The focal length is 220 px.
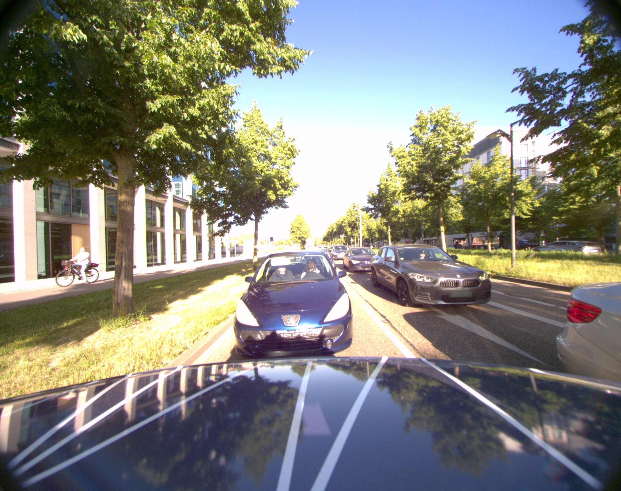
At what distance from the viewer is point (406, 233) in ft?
235

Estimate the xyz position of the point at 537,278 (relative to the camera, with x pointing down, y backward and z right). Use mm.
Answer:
(1053, -7521, 7792)

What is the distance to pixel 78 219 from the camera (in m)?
15.3

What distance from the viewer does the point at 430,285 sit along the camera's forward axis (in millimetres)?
4666

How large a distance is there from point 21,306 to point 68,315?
10.1 ft

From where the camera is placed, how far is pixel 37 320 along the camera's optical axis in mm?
5331

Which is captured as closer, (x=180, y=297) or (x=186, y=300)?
(x=186, y=300)

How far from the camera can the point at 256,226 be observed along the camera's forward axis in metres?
14.6

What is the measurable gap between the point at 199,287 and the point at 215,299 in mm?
2913

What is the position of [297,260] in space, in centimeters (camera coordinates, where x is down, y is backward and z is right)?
(27, -452, -28)

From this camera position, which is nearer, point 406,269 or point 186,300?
point 406,269

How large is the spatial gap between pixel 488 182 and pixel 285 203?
74.0ft

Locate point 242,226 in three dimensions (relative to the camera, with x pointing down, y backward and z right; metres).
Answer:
(-1.62, -16.40, -5.17)

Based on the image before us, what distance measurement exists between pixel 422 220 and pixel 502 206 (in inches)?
664

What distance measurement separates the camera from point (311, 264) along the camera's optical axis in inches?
172

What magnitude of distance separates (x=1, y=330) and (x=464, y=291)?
32.9ft

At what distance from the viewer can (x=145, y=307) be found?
6.37 metres

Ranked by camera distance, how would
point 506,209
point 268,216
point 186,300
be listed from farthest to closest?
point 506,209
point 268,216
point 186,300

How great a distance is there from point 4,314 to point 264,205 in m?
10.9

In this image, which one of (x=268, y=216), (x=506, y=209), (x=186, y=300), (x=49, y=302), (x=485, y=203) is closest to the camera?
(x=186, y=300)

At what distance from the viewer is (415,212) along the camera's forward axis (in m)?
40.9

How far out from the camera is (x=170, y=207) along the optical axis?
22227 mm

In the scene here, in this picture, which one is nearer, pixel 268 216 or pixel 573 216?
pixel 268 216
